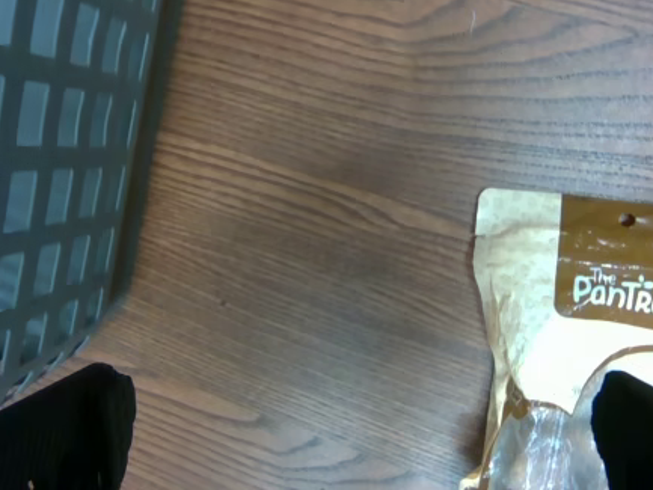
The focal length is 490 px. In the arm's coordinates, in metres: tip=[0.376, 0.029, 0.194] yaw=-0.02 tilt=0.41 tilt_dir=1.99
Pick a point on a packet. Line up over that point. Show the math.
Packet: pixel (632, 287)
Where the gripper would land: (417, 249)
Gap right in the image ≈ 0.110 m
Gap up in the image ≈ -0.011 m
Image right, in the arm's axes = (cos(yaw), sin(yaw)) = (cos(-0.02), sin(-0.02)) = (1.000, -0.020)
Image up, in the arm's axes = (-sin(yaw), cos(yaw)) = (0.020, 1.000)
Move = gap right × image right + gap up × image up = 0.110 × (1.000, -0.020) + (-0.011) × (0.020, 1.000) = (0.110, -0.013) m
Goal = tip + move = (0.376, 0.029) + (0.110, -0.013) = (0.486, 0.016) m
Length of the move = √(0.110² + (-0.013)²) = 0.111 m
Lined up before the move (within 0.02 m)? 0.111 ≥ 0.02, so no
